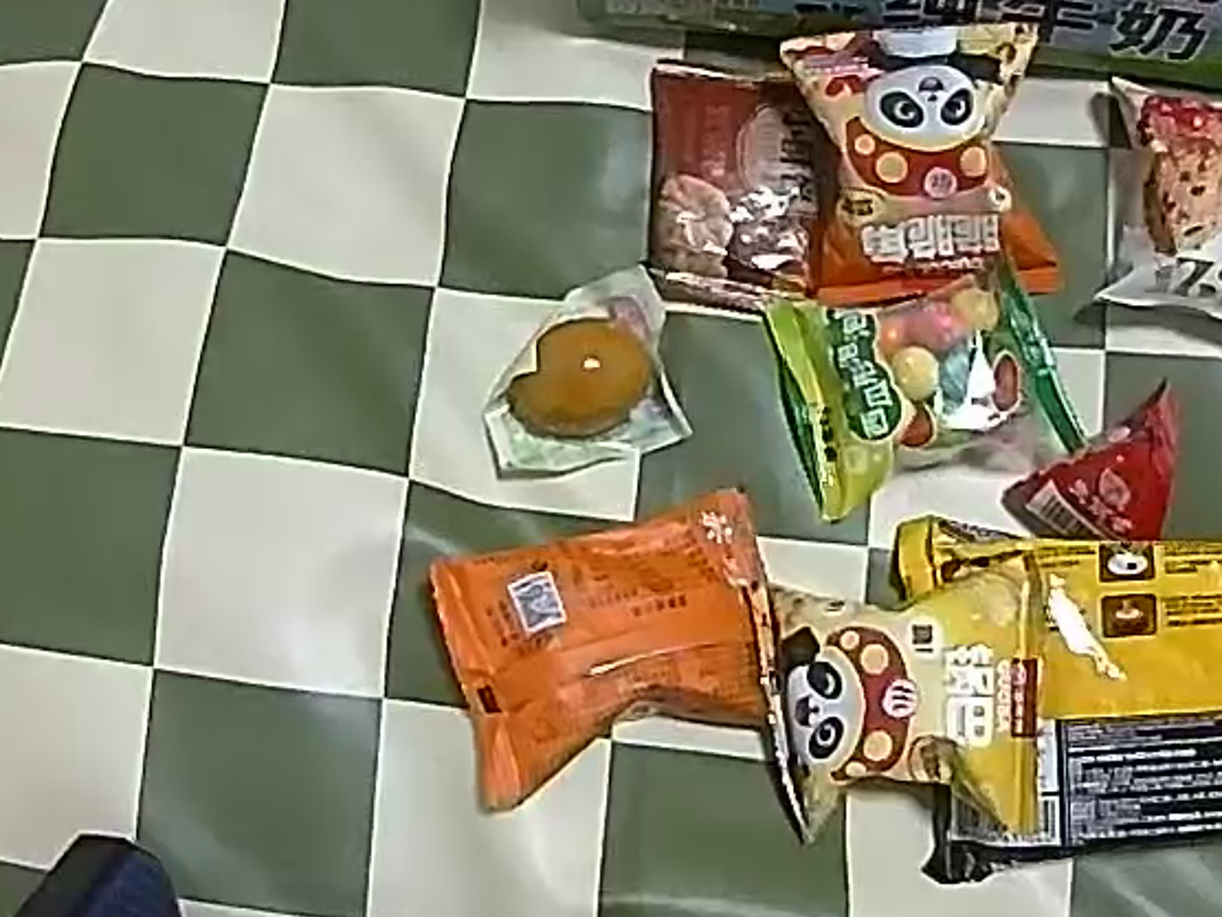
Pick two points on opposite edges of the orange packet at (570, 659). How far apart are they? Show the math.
True size ≈ 9.3 cm
Opposite edges: (461, 687), (768, 610)
Size in pixels = √((768 − 461)² + (687 − 610)²) = 317 px
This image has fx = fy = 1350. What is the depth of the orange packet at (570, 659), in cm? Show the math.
Distance = focal length × true size ÷ size in pixels = 1350 × 9.3 ÷ 317 = 39.6 cm
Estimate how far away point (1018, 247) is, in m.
0.427
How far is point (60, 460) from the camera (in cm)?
40.0
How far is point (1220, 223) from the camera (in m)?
0.407
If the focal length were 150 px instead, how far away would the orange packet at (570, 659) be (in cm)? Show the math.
Distance = focal length × true size ÷ size in pixels = 150 × 9.3 ÷ 317 = 4.4 cm
